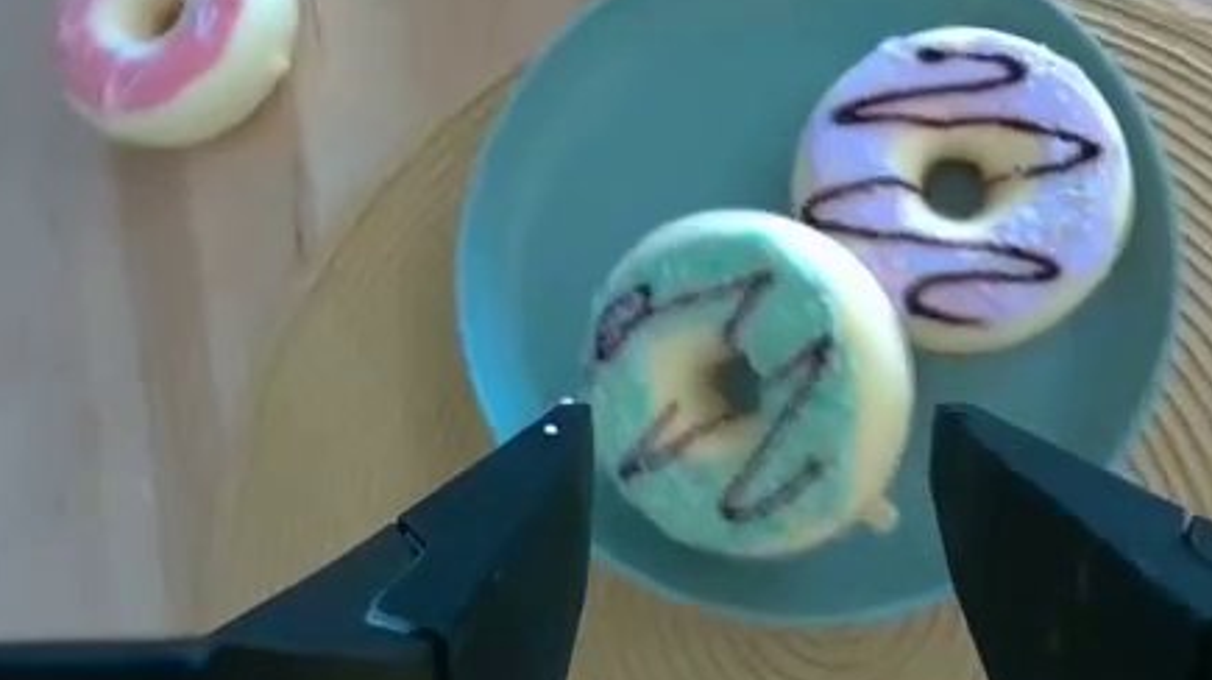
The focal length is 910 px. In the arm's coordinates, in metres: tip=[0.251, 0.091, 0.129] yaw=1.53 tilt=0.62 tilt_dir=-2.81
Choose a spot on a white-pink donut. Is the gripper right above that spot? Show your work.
White-pink donut: pixel (962, 96)
Spot straight below the gripper: (852, 474)
Error right in the picture ≈ 0.028 m
Error up in the picture ≈ 0.091 m
Picture right, in the arm's axes = (cos(yaw), sin(yaw)) = (cos(1.53), sin(1.53)) = (0.041, 0.999)
Picture up, in the arm's axes = (-sin(yaw), cos(yaw)) = (-0.999, 0.041)
Move = error right × picture right + error up × picture up = 0.028 × (0.041, 0.999) + 0.091 × (-0.999, 0.041) = (-0.090, 0.032) m
Target = tip + move = (0.251, 0.091) + (-0.090, 0.032) = (0.161, 0.123) m
Distance to move = √((-0.090)² + 0.032²) = 0.096 m
Lined up (within 0.02 m)? 0.096 ≥ 0.02, so no
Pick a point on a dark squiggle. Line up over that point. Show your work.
Dark squiggle: pixel (633, 307)
Spot straight below the gripper: (852, 474)
Error right in the picture ≈ -0.051 m
Error up in the picture ≈ 0.039 m
Picture right, in the arm's axes = (cos(yaw), sin(yaw)) = (cos(1.53), sin(1.53)) = (0.041, 0.999)
Picture up, in the arm's axes = (-sin(yaw), cos(yaw)) = (-0.999, 0.041)
Move = error right × picture right + error up × picture up = -0.051 × (0.041, 0.999) + 0.039 × (-0.999, 0.041) = (-0.041, -0.049) m
Target = tip + move = (0.251, 0.091) + (-0.041, -0.049) = (0.210, 0.042) m
Distance to move = √((-0.041)² + (-0.049)²) = 0.064 m
Already lined up (within 0.02 m)? 0.064 ≥ 0.02, so no
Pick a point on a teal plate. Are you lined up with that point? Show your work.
Teal plate: pixel (647, 135)
Spot straight below the gripper: (852, 474)
Error right in the picture ≈ -0.058 m
Error up in the picture ≈ 0.098 m
Picture right, in the arm's axes = (cos(yaw), sin(yaw)) = (cos(1.53), sin(1.53)) = (0.041, 0.999)
Picture up, in the arm's axes = (-sin(yaw), cos(yaw)) = (-0.999, 0.041)
Move = error right × picture right + error up × picture up = -0.058 × (0.041, 0.999) + 0.098 × (-0.999, 0.041) = (-0.100, -0.054) m
Target = tip + move = (0.251, 0.091) + (-0.100, -0.054) = (0.151, 0.037) m
Distance to move = √((-0.100)² + (-0.054)²) = 0.114 m
Lined up (within 0.02 m)? 0.114 ≥ 0.02, so no
